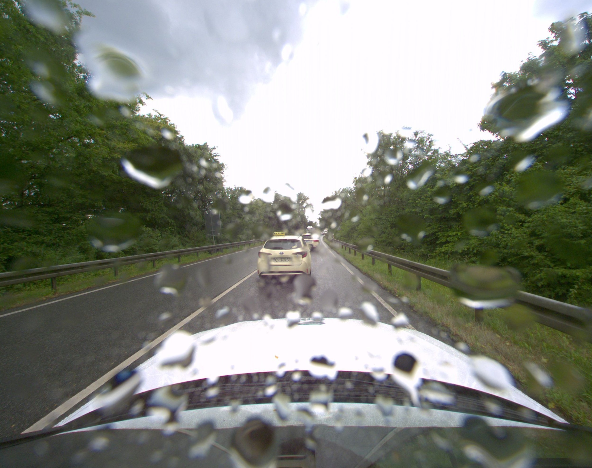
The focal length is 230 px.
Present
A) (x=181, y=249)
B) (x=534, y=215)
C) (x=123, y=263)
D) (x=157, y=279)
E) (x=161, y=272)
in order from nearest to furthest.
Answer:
(x=534, y=215) → (x=157, y=279) → (x=123, y=263) → (x=161, y=272) → (x=181, y=249)

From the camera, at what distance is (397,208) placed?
19827 millimetres

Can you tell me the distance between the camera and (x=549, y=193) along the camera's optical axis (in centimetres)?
520

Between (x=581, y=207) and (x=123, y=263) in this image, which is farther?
(x=123, y=263)

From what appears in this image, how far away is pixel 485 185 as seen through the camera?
332 inches

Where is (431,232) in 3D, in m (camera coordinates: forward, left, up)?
(13.13, -7.95, 0.09)

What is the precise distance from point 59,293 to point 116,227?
7.77m

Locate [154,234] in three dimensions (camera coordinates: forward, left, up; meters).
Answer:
(14.99, 9.10, -0.05)

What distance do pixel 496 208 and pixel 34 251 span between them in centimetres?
1492

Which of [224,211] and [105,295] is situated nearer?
[105,295]

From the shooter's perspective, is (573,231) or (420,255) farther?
(420,255)

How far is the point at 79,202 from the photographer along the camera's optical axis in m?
12.9

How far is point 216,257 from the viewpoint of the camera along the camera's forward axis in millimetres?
14903

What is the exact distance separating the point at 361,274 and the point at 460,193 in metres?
5.77

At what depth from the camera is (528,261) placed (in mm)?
6040

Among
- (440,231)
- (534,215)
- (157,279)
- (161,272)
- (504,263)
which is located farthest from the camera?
(440,231)

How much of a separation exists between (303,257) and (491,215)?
22.0 feet

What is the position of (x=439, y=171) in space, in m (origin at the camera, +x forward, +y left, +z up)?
(11.63, -7.49, 3.21)

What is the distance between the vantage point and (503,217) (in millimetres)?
7145

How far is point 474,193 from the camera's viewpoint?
906 cm

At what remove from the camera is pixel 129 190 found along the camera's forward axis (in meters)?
15.4

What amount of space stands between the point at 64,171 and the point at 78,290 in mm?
11851

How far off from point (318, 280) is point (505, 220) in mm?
5586
